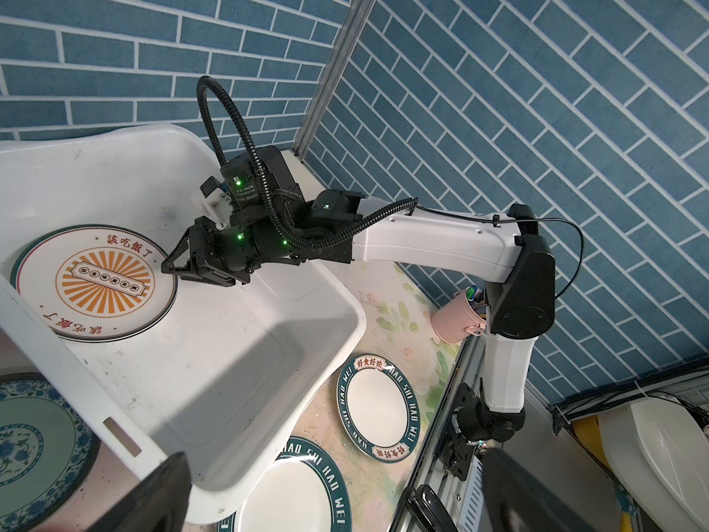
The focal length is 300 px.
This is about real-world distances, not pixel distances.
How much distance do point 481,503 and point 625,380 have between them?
473mm

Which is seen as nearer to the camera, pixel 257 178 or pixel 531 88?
pixel 257 178

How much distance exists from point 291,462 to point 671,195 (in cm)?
78.5

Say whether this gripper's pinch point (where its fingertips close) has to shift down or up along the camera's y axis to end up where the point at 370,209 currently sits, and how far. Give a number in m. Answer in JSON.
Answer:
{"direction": "up", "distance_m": 0.116}

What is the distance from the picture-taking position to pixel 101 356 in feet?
1.15

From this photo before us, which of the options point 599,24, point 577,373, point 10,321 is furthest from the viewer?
point 577,373

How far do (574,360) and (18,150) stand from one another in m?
1.08

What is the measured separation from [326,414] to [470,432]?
11.37 inches

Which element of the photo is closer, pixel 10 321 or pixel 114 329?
pixel 10 321

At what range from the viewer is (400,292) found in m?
0.78

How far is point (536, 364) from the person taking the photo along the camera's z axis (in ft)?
2.71

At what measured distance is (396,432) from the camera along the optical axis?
1.731 feet

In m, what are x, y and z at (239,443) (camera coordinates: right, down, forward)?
(-0.155, 0.222, 0.374)

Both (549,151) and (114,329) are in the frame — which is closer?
(114,329)

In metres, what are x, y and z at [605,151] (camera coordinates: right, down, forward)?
(0.470, -0.199, 0.620)

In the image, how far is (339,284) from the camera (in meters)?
0.45

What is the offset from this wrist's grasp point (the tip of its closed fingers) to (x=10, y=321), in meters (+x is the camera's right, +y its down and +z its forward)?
(-0.275, -0.017, 0.132)

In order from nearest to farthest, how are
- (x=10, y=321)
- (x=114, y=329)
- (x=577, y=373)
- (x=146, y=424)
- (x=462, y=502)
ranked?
(x=10, y=321) < (x=146, y=424) < (x=114, y=329) < (x=462, y=502) < (x=577, y=373)

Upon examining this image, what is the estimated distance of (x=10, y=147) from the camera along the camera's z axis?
0.991ft

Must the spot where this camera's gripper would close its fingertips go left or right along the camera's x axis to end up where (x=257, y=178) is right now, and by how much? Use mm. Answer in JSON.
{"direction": "left", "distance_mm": 100}

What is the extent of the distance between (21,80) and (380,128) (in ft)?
2.19

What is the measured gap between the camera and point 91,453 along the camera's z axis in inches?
11.44

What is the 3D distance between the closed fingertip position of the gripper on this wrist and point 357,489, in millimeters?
435

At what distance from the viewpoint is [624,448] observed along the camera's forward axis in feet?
2.21

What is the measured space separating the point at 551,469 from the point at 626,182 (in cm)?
59.2

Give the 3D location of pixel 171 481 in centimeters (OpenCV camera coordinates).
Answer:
(-5.0, 5.4, 7.3)

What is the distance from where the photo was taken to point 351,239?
0.33 metres
